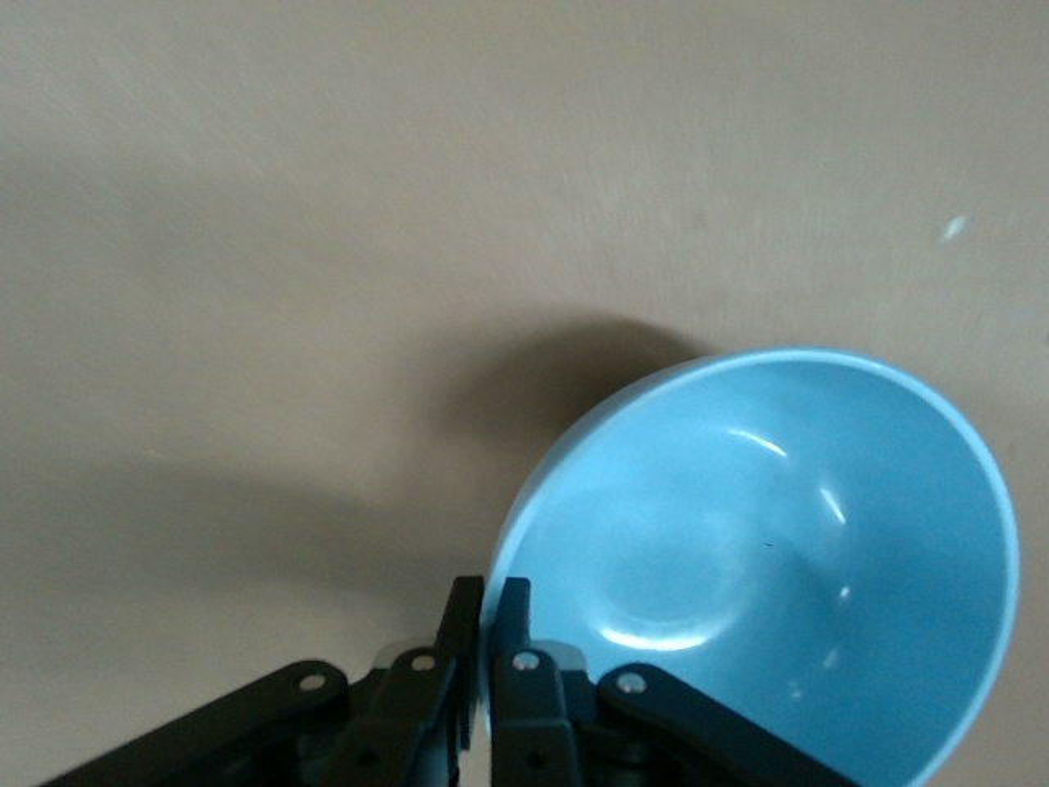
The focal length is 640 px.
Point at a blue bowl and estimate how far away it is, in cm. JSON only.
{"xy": [774, 525], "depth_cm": 18.3}
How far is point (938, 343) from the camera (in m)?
0.193
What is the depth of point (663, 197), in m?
0.168
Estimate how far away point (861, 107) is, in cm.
17.0
